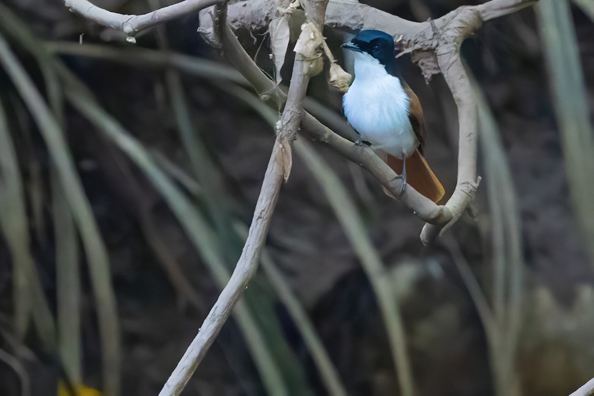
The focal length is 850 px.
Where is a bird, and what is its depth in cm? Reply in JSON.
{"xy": [387, 112], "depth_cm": 65.7}
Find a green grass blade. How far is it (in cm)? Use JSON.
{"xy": [4, 163], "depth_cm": 88.7}
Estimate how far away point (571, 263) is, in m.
0.80
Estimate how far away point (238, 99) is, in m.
0.87
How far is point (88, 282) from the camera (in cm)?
89.5
